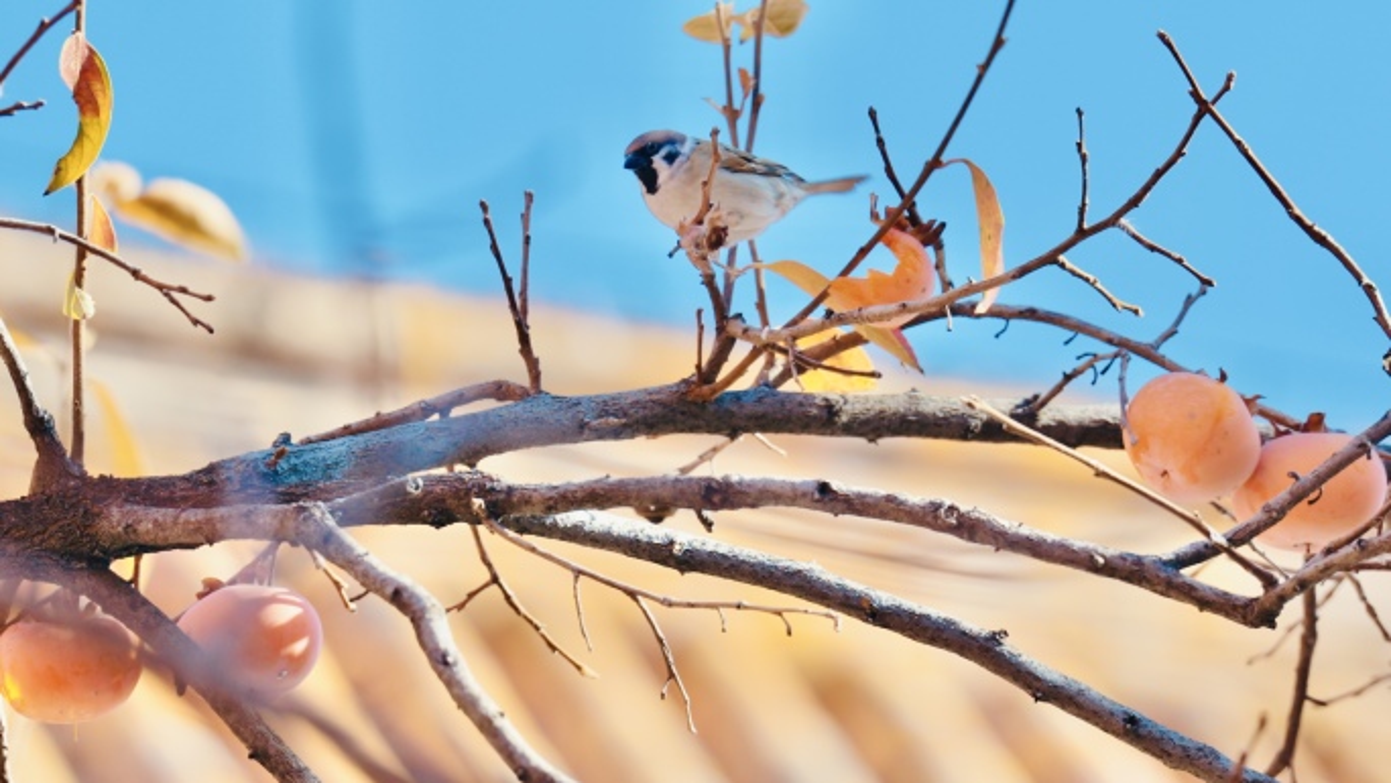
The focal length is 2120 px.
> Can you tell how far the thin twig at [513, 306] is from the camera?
101.4cm, roughly.
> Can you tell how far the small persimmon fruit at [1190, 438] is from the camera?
97.7cm, roughly.
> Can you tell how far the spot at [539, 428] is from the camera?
102.0cm, roughly.
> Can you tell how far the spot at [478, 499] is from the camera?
91.3cm, roughly.
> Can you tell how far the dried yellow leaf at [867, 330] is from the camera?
95.0cm, roughly.
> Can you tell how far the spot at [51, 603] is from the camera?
97.9cm, roughly.
